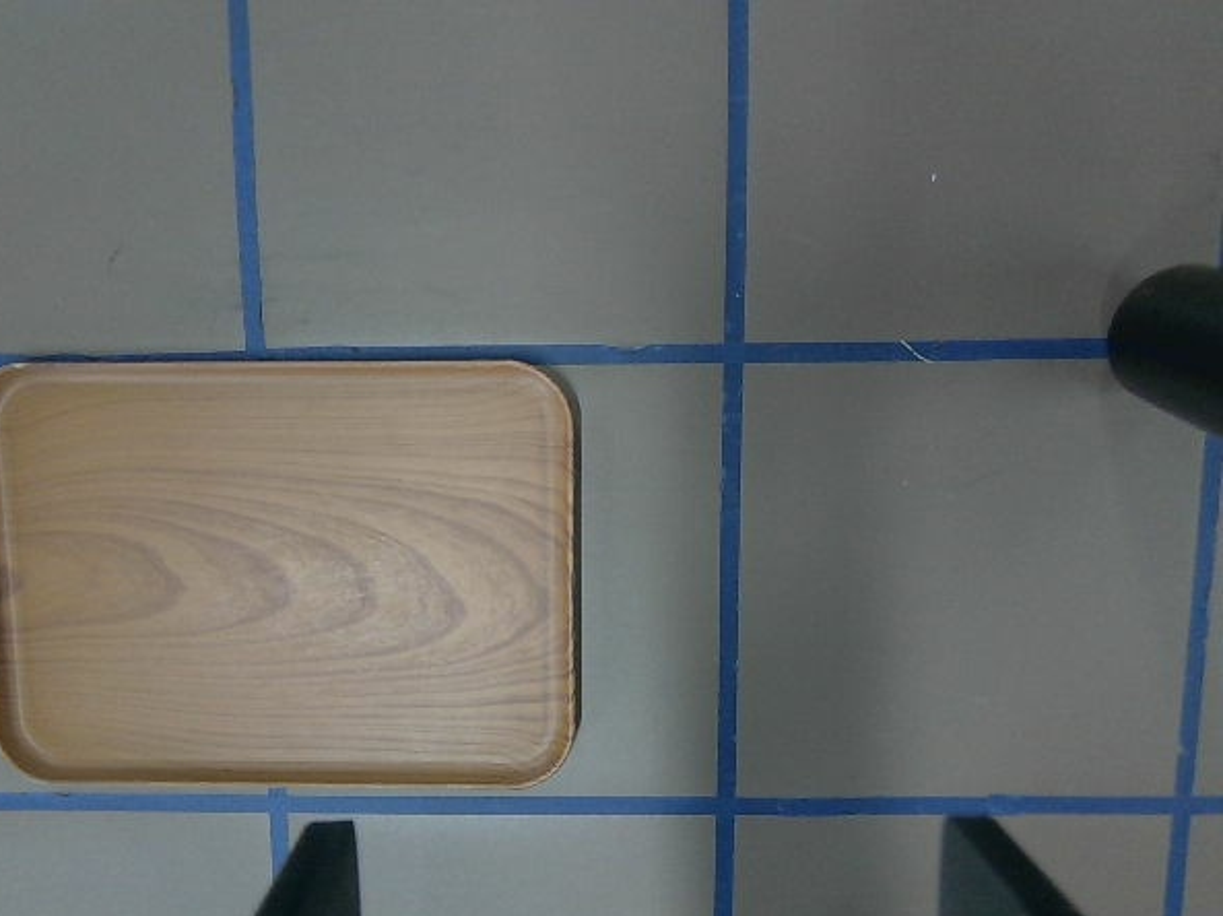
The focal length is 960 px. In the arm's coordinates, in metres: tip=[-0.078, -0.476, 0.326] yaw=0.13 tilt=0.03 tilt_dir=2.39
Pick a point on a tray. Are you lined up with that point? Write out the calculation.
Tray: at (262, 572)
Where the gripper would land: (612, 552)
Error right in the image: about -0.183 m
Error up in the image: about -0.006 m
Image right, in the arm's axes = (cos(yaw), sin(yaw)) = (cos(0.13), sin(0.13)) = (0.992, 0.130)
Image up, in the arm's axes = (-sin(yaw), cos(yaw)) = (-0.130, 0.992)
Move = error right * image right + error up * image up = -0.183 * (0.992, 0.130) + (-0.006) * (-0.130, 0.992) = (-0.181, -0.030) m
Goal = tip + move = (-0.078, -0.476) + (-0.181, -0.030) = (-0.259, -0.506) m
Distance to move = sqrt((-0.181)^2 + (-0.030)^2) = 0.183 m
Lined up (within 0.02 m)? 0.183 >= 0.02, so no
